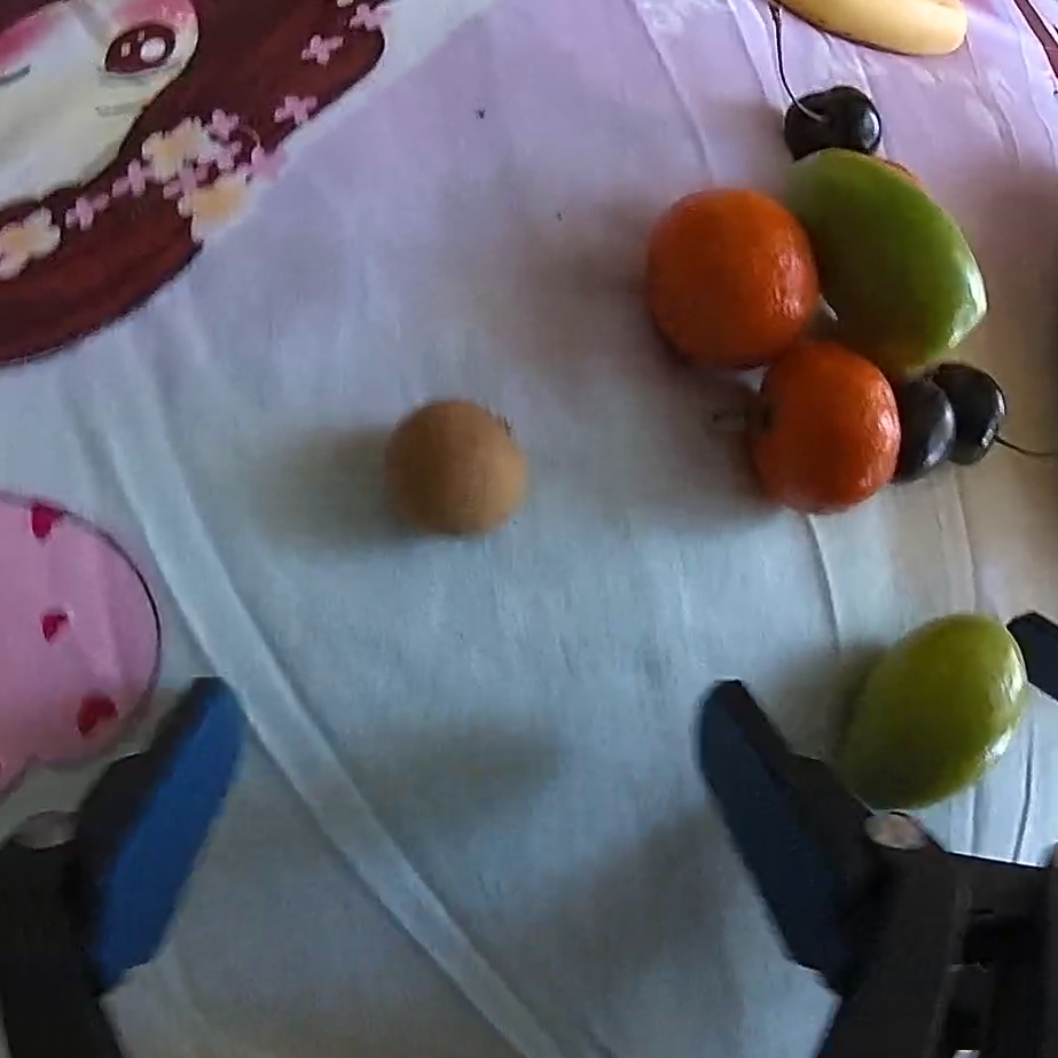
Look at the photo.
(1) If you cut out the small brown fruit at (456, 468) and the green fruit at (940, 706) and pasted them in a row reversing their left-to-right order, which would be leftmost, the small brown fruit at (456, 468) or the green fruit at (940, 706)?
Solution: the green fruit
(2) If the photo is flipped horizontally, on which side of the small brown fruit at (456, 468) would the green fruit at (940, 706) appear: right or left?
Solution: left
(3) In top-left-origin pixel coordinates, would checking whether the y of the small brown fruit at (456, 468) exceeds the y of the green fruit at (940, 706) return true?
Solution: no
